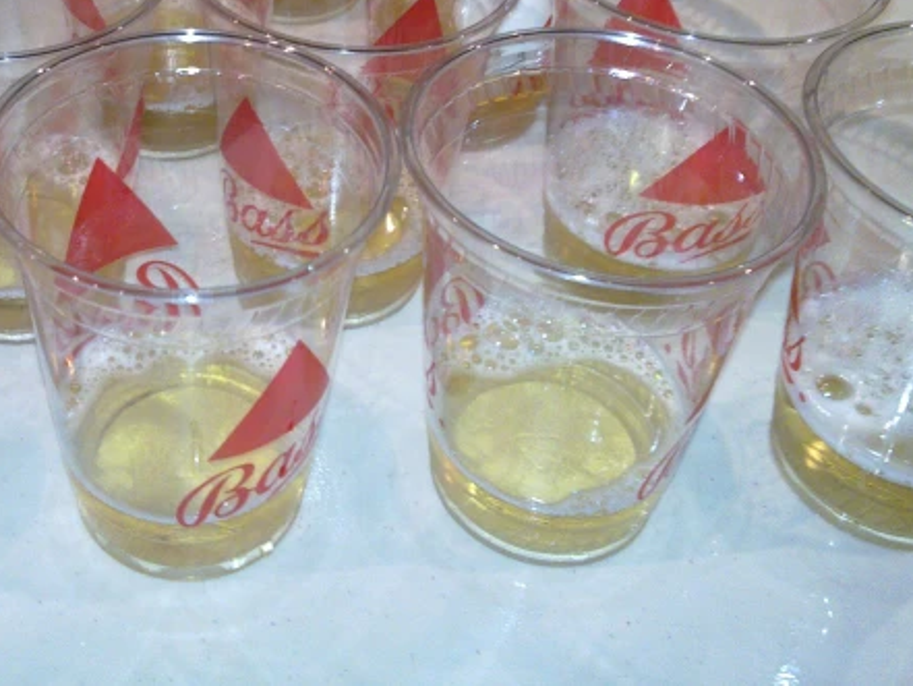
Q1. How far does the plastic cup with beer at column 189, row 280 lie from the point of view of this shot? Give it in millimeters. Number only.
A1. 558

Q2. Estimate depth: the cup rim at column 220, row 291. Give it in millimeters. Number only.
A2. 453

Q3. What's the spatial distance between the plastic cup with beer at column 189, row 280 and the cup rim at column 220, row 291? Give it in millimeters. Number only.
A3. 105

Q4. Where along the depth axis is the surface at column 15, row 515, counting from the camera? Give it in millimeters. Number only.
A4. 520

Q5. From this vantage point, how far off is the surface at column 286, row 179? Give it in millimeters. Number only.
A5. 553

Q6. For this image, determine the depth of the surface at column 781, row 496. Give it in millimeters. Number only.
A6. 532

